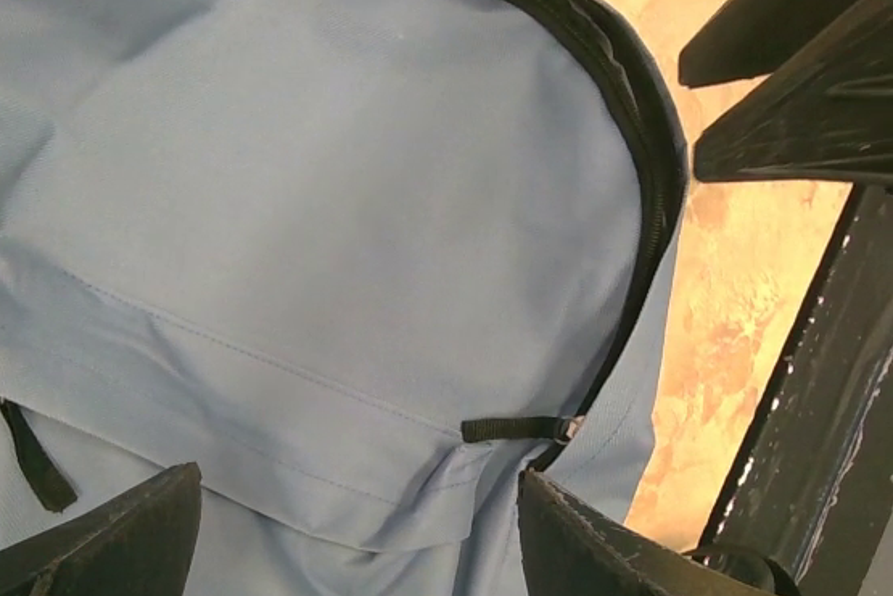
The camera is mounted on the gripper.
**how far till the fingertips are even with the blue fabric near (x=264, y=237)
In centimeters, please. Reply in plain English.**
Projected onto the approach axis, the distance from the fingertips to the blue fabric near (x=264, y=237) comes to 13.9 centimeters.

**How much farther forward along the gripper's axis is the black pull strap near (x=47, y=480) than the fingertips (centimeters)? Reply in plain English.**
The axial distance from the jaws to the black pull strap near (x=47, y=480) is 3.9 centimeters.

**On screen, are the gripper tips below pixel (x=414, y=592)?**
No.

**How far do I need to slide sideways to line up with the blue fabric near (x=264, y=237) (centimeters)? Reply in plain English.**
The left-right offset of the blue fabric near (x=264, y=237) with respect to the end effector is 4.4 centimeters to the left.

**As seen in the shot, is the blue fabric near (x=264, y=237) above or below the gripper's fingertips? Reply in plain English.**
The blue fabric near (x=264, y=237) appears above the gripper's fingertips in the shot.

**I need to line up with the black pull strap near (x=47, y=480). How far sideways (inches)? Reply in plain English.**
The side-to-side move that centers the gripper on the black pull strap near (x=47, y=480) is 4.4 inches to the left.

